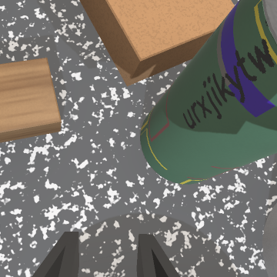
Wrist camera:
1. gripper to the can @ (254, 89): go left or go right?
Right.
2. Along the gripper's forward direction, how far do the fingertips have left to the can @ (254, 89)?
Approximately 1cm.
